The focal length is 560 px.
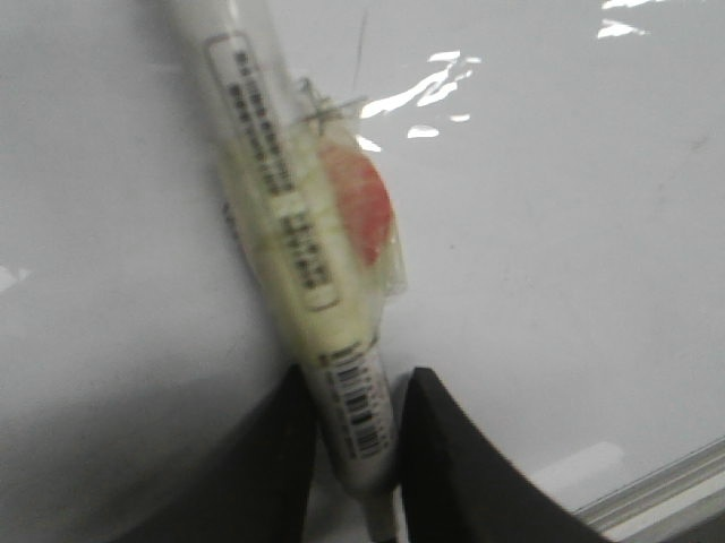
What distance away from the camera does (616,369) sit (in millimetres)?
140

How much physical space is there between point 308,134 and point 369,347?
37 mm

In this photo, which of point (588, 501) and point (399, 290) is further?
point (588, 501)

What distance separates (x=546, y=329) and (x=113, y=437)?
9.6 cm

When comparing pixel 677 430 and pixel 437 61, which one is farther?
pixel 677 430

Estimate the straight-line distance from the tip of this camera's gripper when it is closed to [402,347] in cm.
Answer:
1.7

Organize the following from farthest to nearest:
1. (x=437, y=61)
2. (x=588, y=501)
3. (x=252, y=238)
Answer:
(x=588, y=501) → (x=437, y=61) → (x=252, y=238)

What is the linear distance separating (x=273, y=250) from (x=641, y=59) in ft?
0.295

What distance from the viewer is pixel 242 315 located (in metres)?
0.104

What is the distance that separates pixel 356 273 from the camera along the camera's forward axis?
91 mm

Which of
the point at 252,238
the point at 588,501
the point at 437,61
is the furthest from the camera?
the point at 588,501

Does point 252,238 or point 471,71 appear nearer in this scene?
point 252,238

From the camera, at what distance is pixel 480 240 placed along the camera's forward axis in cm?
12.2

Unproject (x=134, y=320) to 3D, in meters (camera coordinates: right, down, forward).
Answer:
(-0.042, 0.013, 0.103)

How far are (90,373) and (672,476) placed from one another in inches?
5.68

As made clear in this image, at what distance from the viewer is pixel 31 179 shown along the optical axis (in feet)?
0.322

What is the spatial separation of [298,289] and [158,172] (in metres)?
0.036

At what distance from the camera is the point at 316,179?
0.294 ft

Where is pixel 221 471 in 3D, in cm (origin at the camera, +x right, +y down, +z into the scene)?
(-1.9, 3.0, 7.6)

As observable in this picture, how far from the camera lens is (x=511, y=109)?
11.7cm

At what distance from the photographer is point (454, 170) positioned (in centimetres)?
11.7

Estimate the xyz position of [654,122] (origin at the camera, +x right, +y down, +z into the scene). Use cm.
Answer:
(6.4, -2.8, 12.4)

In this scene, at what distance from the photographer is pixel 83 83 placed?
0.316ft

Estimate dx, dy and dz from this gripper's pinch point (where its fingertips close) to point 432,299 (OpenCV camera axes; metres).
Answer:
(0.016, -0.022, 0.007)

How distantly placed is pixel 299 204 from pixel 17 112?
52 mm

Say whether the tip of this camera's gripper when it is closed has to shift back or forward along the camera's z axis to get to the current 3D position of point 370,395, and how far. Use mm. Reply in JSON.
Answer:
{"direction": "back", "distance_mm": 20}

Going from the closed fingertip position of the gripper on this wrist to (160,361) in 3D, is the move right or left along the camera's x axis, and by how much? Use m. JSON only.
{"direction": "left", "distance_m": 0.038}
